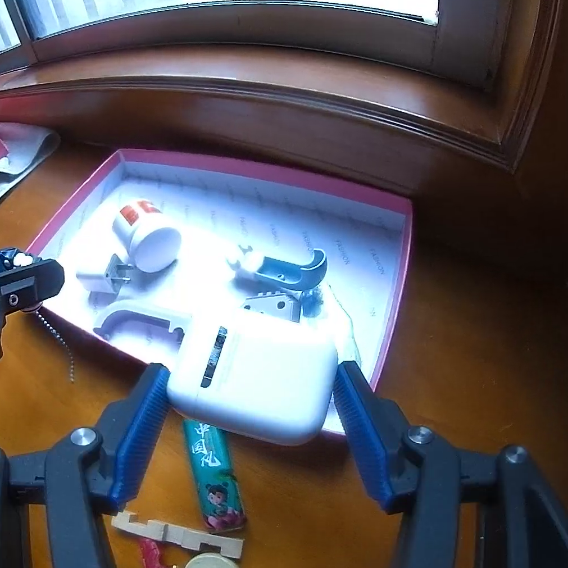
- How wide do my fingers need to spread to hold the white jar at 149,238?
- Close to 37 mm.
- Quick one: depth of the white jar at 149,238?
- Roughly 226 mm.
